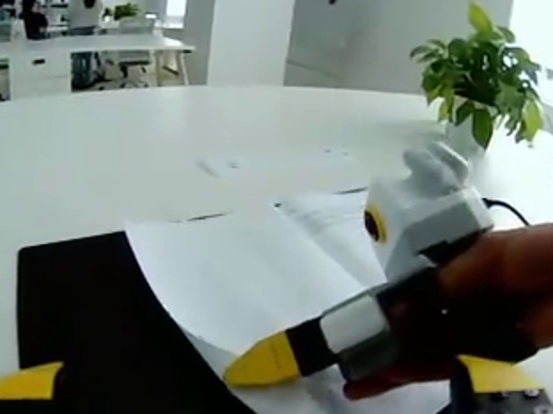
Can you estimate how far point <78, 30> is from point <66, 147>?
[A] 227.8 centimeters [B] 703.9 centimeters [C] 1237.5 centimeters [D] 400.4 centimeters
D
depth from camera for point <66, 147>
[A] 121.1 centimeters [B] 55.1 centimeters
B
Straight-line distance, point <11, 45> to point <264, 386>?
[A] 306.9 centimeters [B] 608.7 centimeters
A
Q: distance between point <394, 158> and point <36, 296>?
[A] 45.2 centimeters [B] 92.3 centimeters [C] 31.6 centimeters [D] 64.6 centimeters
D
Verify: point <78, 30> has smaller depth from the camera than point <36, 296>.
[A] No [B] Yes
A
